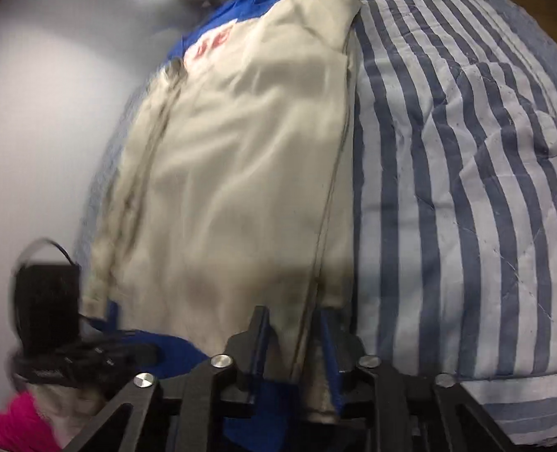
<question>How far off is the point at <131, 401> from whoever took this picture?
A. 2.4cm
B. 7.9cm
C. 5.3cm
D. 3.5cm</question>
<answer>C</answer>
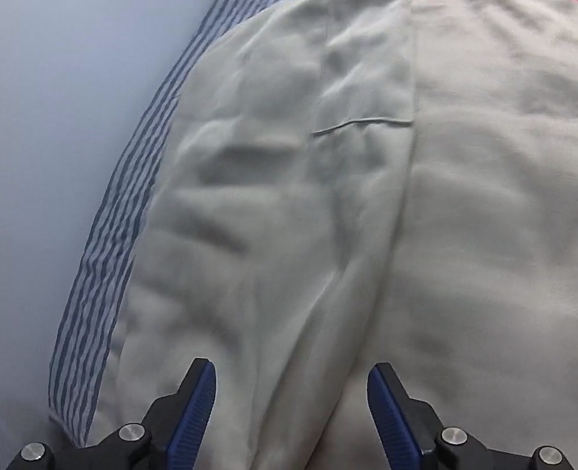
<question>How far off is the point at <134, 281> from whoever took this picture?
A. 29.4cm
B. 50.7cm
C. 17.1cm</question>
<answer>A</answer>
